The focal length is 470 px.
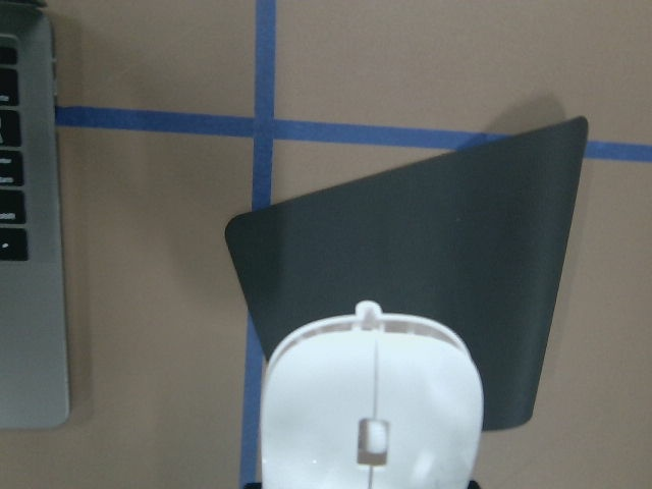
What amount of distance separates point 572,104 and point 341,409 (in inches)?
8.70

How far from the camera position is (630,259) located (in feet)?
0.957

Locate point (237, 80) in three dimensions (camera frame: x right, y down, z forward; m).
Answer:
(-0.044, -0.083, 0.238)

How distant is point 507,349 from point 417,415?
0.159 m

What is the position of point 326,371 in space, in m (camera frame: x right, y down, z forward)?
(0.000, 0.037, 0.141)

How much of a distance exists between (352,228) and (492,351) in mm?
112

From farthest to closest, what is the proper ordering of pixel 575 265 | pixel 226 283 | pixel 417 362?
pixel 575 265, pixel 226 283, pixel 417 362

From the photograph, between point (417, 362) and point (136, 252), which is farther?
point (136, 252)

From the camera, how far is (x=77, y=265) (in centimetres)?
25.0

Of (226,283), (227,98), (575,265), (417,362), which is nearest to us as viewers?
(417,362)

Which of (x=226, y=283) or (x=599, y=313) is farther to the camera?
(x=599, y=313)

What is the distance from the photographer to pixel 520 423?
287 millimetres

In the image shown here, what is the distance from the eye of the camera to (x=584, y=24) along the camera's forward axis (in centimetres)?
25.3

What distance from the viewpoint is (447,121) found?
0.257 m

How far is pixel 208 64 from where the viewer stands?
0.234 m

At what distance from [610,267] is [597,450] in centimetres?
13.3

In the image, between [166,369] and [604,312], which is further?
[604,312]

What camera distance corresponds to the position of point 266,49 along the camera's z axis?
236 millimetres

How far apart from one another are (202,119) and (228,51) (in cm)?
3.6

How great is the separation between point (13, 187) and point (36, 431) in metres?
0.141

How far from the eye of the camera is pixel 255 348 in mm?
274

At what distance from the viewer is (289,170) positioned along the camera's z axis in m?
0.252

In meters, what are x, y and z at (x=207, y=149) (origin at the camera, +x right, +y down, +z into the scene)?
(-0.061, -0.050, 0.244)
